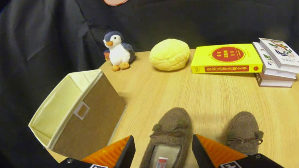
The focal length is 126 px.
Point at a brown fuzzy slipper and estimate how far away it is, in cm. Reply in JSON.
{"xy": [166, 148], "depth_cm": 20.4}
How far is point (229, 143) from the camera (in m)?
0.191
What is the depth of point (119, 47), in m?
0.566
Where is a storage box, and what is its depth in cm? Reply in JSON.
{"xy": [81, 114], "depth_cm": 22.4}
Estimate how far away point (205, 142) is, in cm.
11.6
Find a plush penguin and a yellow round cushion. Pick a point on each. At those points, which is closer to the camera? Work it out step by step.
Plush penguin: pixel (118, 51), depth ≈ 57.2 cm
Yellow round cushion: pixel (170, 54), depth ≈ 45.0 cm
Depths: 45.0 < 57.2
Answer: yellow round cushion
